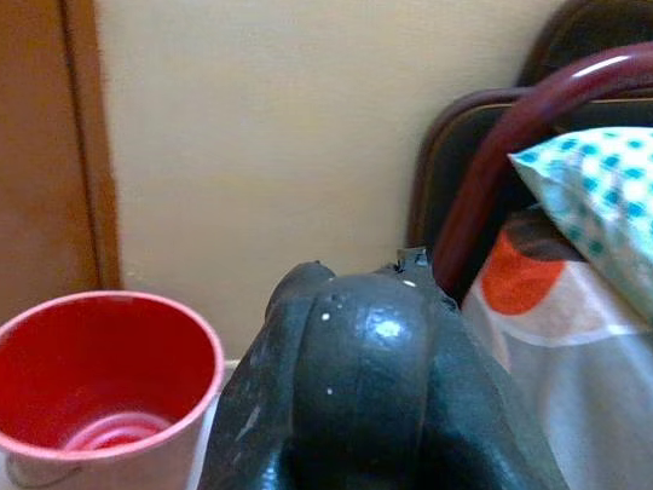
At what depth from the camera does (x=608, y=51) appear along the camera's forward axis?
546mm

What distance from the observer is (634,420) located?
1.320 ft

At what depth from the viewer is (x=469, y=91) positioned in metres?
0.654

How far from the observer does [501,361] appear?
557mm

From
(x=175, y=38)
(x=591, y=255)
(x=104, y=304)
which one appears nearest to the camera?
(x=591, y=255)

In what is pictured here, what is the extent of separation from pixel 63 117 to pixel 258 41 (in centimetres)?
26.2

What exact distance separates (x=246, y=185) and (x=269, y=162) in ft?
0.160

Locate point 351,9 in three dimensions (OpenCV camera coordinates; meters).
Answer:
(0.029, -0.276, 0.578)

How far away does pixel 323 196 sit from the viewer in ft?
2.355

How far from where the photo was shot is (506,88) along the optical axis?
0.626 metres

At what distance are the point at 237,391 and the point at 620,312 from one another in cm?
47.4

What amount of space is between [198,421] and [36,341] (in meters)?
0.257

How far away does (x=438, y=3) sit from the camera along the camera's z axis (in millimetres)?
588

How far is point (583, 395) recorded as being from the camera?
44.9 centimetres

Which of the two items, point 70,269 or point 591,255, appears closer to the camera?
point 591,255

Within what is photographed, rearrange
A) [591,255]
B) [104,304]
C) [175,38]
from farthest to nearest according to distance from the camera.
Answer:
[104,304] → [175,38] → [591,255]

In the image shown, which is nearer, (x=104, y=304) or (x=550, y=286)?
(x=550, y=286)

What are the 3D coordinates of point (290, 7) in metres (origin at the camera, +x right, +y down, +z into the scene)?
(-0.041, -0.273, 0.569)

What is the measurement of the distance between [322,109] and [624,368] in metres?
0.443

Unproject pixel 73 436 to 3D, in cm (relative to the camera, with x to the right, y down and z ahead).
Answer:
(-40.1, 30.3, 76.3)

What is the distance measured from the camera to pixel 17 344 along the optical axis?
65.3cm

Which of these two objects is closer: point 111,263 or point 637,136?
point 637,136

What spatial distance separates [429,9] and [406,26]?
32 mm
